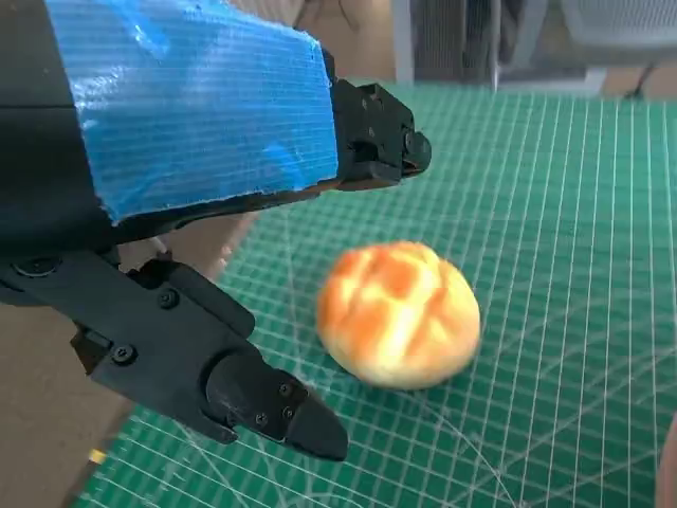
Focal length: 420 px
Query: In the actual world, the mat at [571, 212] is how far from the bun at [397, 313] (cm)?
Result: 15.4
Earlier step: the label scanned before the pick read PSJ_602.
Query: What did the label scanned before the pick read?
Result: The label read PSJ_602.
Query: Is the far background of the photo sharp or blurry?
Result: Blurry
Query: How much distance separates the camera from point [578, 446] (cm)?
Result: 18.1
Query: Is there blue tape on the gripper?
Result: Yes, there is
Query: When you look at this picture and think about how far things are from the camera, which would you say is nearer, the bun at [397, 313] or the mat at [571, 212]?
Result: bun
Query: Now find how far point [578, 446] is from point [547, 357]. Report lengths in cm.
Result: 4.2
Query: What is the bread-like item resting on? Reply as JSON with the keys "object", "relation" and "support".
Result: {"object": "bread-like item", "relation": "on", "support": "green cutting mat"}
